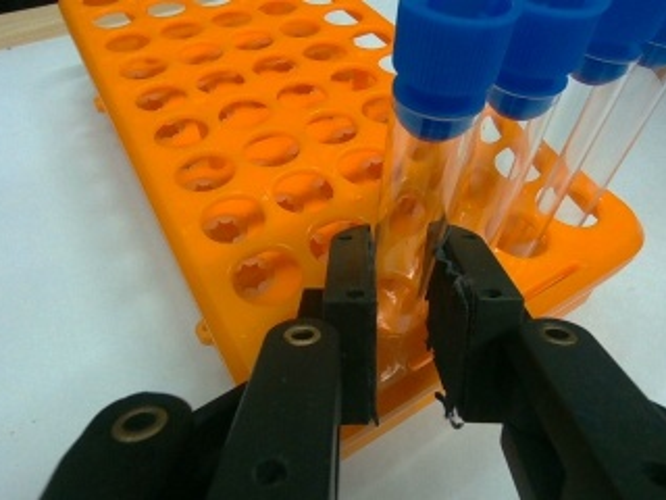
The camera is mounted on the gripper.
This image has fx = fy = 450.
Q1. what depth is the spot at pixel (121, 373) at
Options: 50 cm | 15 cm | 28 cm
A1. 15 cm

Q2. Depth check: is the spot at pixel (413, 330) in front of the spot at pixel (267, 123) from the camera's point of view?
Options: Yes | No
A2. Yes

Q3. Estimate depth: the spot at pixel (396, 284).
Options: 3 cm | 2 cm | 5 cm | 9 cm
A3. 9 cm

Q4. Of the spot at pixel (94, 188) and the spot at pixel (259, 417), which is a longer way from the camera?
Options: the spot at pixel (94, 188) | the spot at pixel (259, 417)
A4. the spot at pixel (94, 188)

